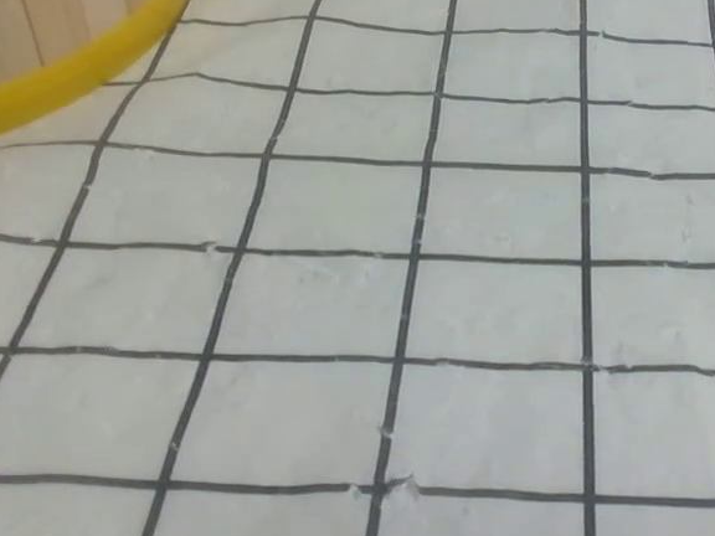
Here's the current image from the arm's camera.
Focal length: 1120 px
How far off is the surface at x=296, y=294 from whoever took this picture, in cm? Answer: 30.9
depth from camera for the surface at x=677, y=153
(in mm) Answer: 340
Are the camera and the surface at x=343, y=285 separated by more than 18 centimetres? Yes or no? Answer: Yes.
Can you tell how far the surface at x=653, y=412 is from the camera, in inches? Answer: 10.5
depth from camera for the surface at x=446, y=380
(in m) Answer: 0.281
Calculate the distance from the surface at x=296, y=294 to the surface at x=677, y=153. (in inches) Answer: 5.0
